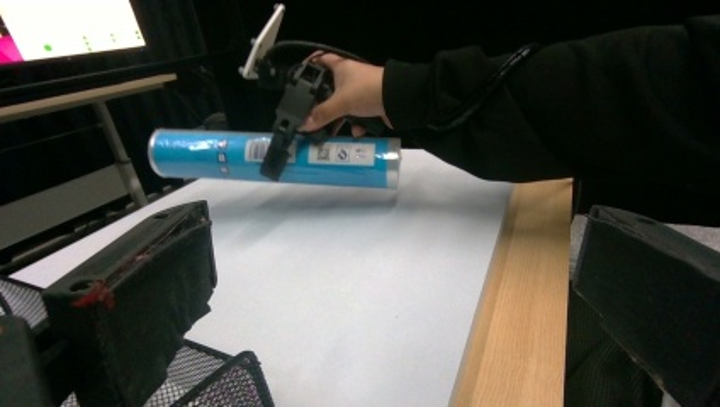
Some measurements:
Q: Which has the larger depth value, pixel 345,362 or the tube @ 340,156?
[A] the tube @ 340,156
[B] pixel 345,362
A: [A]
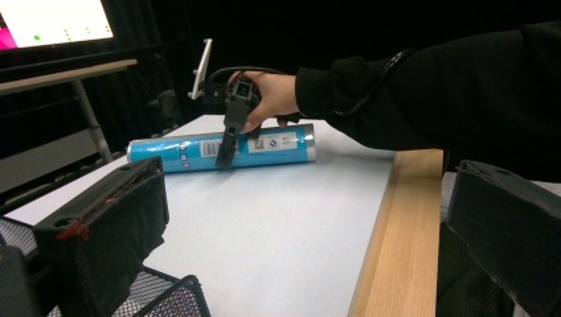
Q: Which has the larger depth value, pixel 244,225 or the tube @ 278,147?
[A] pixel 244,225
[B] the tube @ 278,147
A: [B]
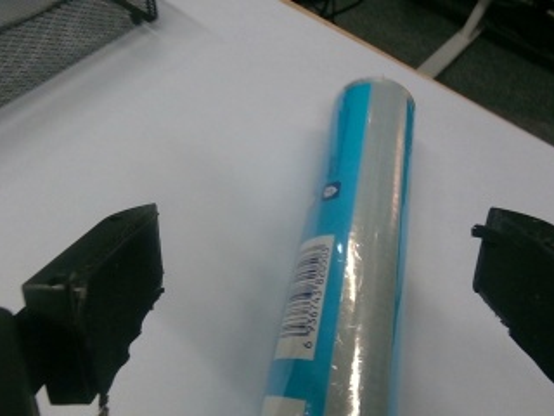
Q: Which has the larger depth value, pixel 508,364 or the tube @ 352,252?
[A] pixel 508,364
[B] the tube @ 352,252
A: [A]
